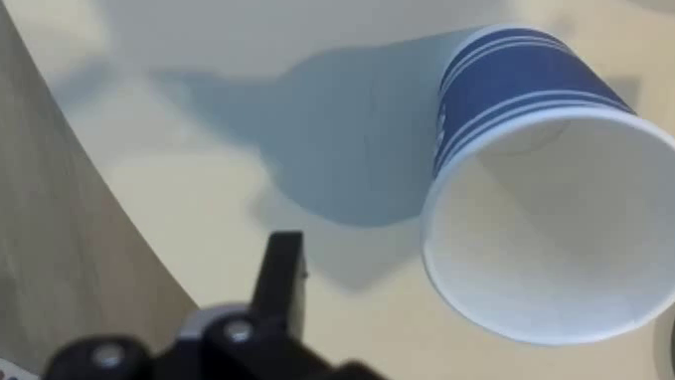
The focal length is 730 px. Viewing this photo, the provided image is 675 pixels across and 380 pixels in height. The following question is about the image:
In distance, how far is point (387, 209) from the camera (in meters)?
0.359

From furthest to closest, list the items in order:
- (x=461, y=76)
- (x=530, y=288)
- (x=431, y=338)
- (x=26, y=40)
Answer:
1. (x=431, y=338)
2. (x=26, y=40)
3. (x=461, y=76)
4. (x=530, y=288)

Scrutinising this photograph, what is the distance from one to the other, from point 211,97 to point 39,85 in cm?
96.9

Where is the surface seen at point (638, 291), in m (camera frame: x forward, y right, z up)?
(0.245, 0.102, -0.035)

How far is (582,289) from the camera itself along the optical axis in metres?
0.244

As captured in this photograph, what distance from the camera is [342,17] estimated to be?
30.6cm

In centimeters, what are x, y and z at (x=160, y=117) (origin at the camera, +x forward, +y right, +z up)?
(33.3, -8.0, 3.3)

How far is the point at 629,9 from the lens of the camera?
0.305 metres

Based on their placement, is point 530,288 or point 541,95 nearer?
point 541,95

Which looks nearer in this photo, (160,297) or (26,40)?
(26,40)

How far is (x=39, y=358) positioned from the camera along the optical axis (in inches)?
59.33

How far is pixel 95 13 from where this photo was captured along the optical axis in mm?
308

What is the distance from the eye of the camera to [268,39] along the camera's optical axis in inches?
12.29

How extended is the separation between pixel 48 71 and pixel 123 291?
1.159m

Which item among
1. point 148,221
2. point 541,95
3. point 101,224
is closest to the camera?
point 541,95

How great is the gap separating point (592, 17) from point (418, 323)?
18.8 centimetres

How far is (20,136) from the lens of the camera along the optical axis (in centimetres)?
124.0

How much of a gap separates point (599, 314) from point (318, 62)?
156 mm

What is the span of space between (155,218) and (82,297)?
3.770 ft

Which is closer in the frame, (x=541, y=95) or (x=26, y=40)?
(x=541, y=95)

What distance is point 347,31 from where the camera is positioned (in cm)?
31.0

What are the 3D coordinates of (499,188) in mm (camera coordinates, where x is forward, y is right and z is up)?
(350, 78, 1)

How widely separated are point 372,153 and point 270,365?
9.49 inches
